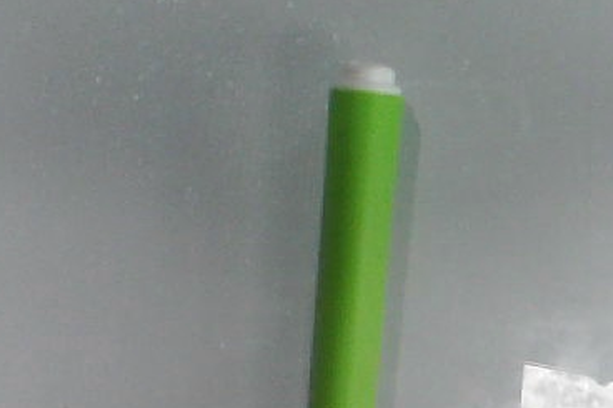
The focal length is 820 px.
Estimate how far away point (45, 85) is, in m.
0.190
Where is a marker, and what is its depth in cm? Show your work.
Position in the image: (365, 117)
Edges: (315, 327), (381, 332)
Apparent size = √((381 − 315)² + (332 − 327)²) = 66 px
Actual size ≈ 1.5 cm
Distance from the camera = focal length × actual size / apparent size = 820 × 1.5 / 66 = 18.6 cm
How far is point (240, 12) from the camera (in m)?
0.184
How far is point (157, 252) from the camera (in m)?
0.194
